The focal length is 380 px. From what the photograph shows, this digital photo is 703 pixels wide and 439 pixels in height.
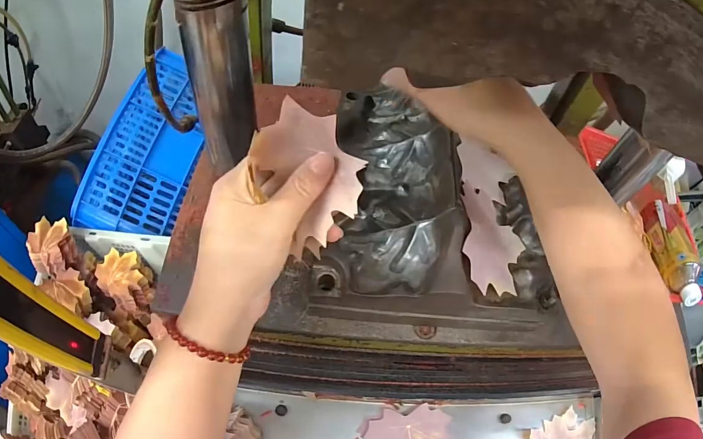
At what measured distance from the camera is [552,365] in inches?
13.20

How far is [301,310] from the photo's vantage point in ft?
1.008

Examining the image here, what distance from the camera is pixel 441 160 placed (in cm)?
29.9

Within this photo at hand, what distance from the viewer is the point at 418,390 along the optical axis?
338 millimetres

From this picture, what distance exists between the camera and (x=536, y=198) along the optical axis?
22.5cm

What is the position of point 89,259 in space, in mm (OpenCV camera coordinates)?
(-464, 59, 551)

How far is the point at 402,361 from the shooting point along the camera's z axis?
0.338 m

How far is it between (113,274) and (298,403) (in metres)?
0.398

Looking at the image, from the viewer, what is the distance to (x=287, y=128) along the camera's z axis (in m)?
0.222

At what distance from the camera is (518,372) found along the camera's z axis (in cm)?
33.8

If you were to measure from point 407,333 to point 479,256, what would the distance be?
0.300 feet

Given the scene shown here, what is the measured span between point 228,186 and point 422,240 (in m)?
0.143

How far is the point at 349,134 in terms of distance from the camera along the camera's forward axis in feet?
1.120

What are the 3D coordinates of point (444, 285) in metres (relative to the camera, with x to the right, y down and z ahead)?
(0.063, 0.045, 0.251)

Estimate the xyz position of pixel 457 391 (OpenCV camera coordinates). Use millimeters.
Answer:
(104, 171, 340)

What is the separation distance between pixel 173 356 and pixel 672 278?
0.605 m
